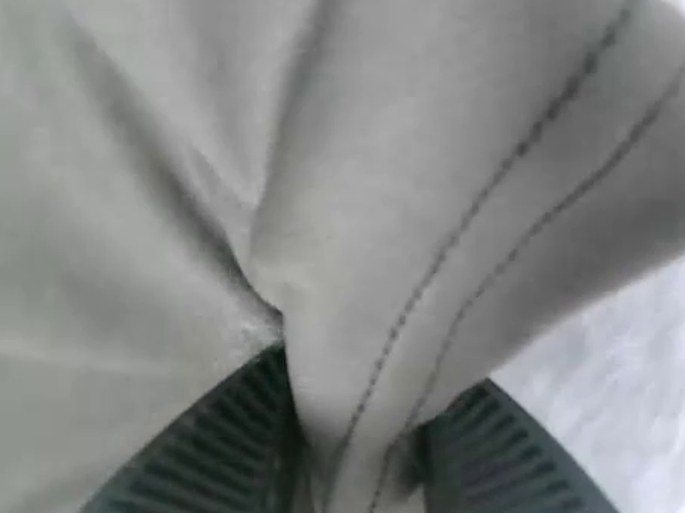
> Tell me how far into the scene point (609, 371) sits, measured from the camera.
20 centimetres
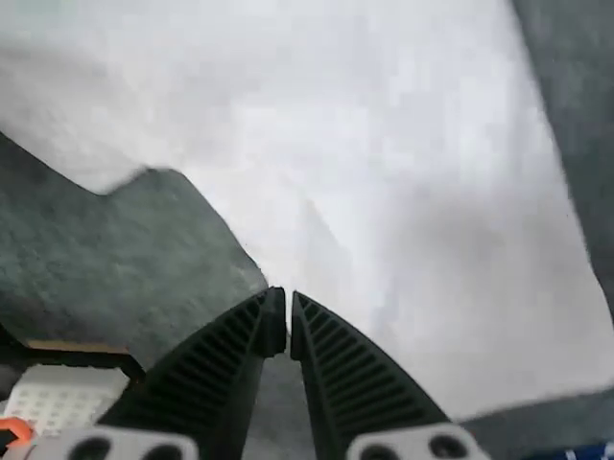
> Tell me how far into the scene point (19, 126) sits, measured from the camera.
19 centimetres
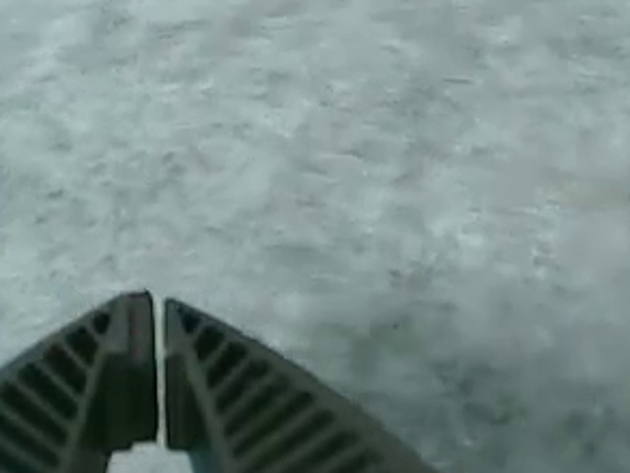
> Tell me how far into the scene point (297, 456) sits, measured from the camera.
10 centimetres
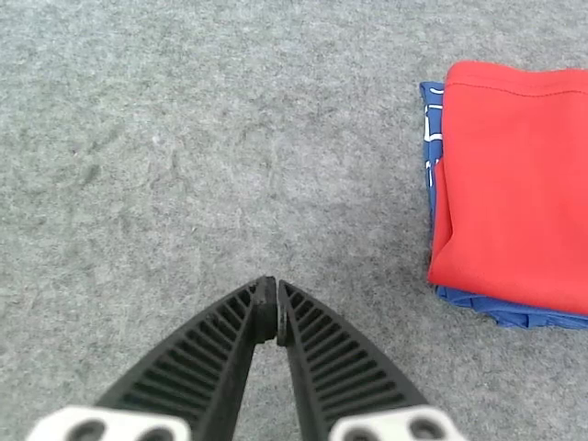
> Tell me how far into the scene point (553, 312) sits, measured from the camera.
21 centimetres
